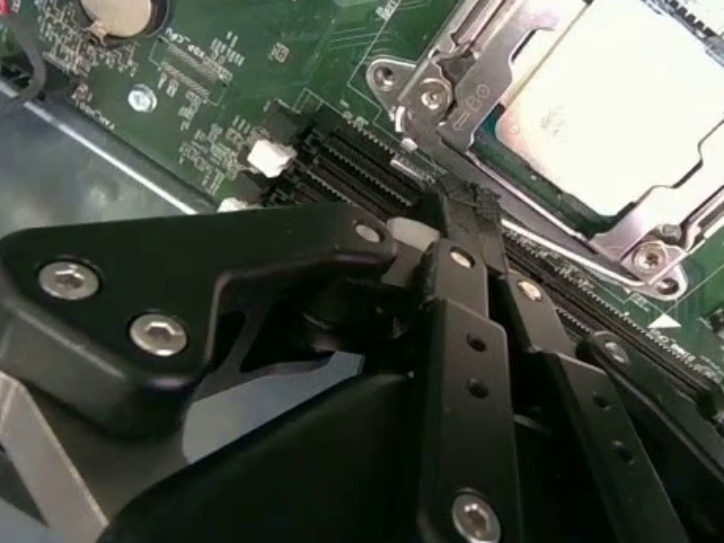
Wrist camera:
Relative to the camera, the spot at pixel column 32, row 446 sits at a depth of 7.1 cm.
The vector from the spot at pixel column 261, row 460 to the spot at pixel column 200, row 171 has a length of 13.2 cm.
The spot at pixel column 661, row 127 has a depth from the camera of 13.5 cm.
